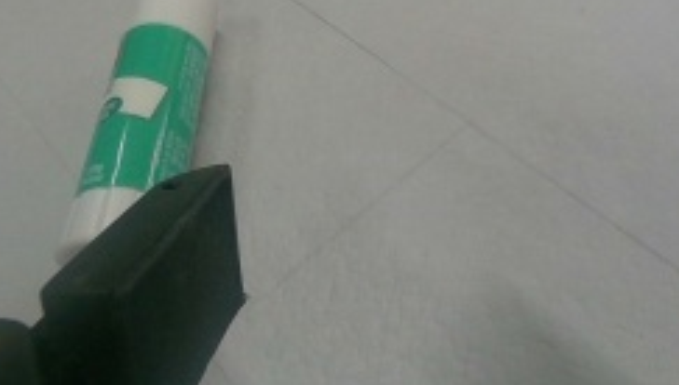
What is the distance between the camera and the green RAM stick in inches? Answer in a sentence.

I can't answer that: there isn't a green RAM stick in the photo.

Depth to pixel column 278, row 305, please. Measure in inches. Answer in a sentence.

Measured from the camera, pixel column 278, row 305 is 6.1 in away.

Where in the image do you see the glue stick, and how far from the camera (in inches)?

column 141, row 107, 6.4 in

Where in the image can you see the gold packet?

I can't see the gold packet here.

